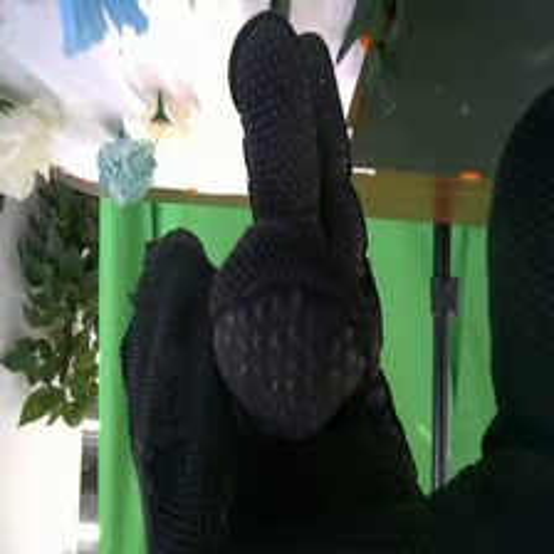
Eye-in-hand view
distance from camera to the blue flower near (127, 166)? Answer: Along the camera's viewing axis, the blue flower near (127, 166) is 22.2 cm out.
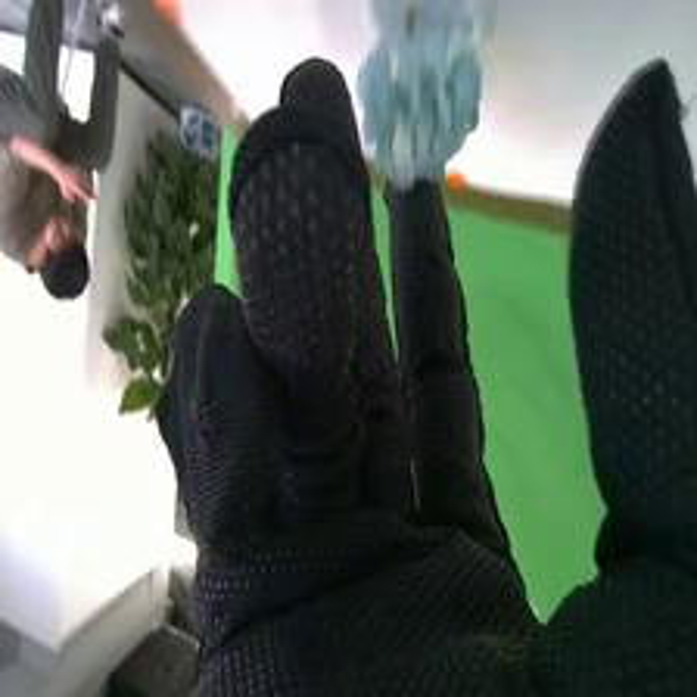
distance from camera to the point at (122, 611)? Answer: Along the camera's viewing axis, the point at (122, 611) is 264.8 cm out.
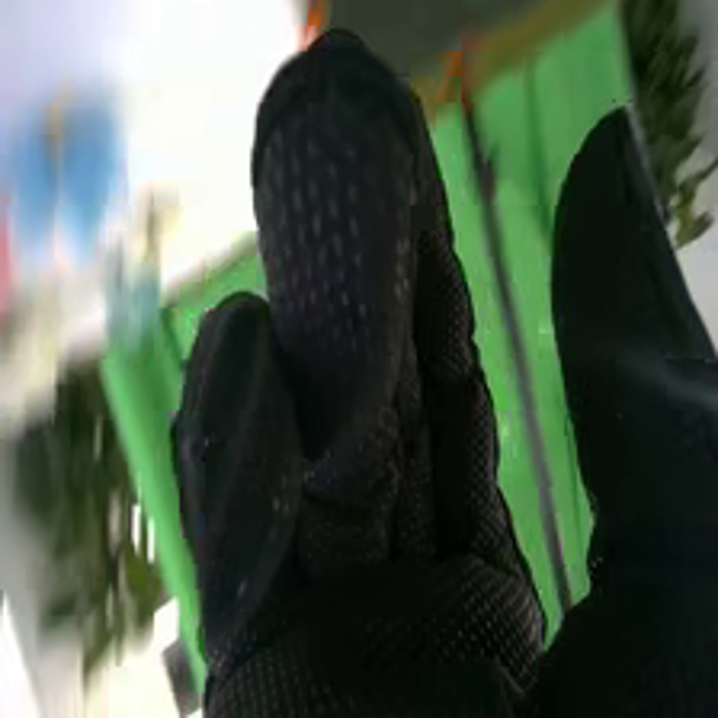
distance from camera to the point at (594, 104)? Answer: Along the camera's viewing axis, the point at (594, 104) is 132.8 cm out.
